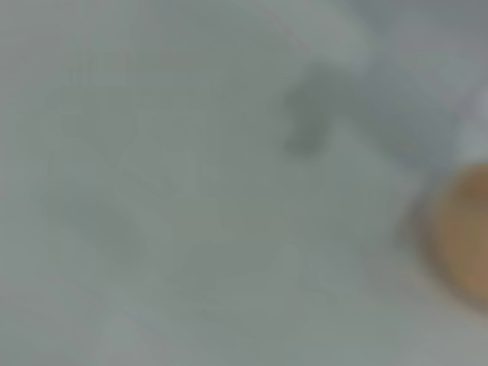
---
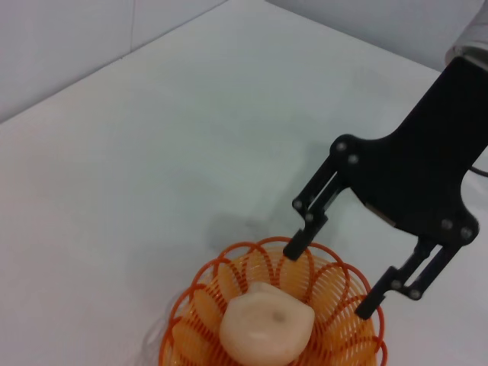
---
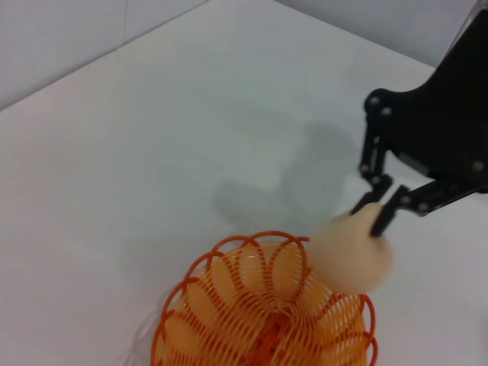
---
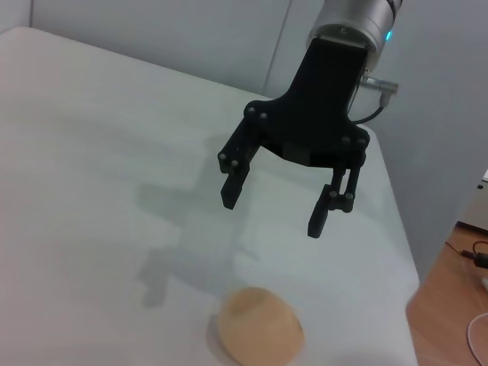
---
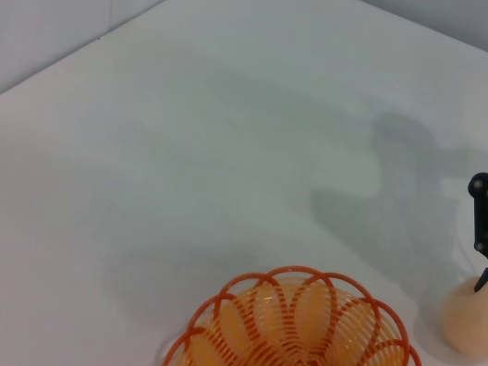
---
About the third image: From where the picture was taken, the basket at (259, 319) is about 334 mm away.
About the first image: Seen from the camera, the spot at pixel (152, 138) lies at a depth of 442 mm.
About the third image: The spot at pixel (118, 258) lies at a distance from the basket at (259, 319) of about 120 mm.
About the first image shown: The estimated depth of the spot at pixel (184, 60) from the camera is 486 mm.
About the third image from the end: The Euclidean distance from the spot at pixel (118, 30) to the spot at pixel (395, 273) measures 425 mm.
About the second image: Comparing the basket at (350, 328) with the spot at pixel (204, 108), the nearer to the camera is the basket at (350, 328).
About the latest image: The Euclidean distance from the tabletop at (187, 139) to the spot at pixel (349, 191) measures 151 mm.
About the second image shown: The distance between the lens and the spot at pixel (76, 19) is 487 mm.
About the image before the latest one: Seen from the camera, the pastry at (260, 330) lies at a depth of 385 mm.
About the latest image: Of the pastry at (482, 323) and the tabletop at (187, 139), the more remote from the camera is the tabletop.
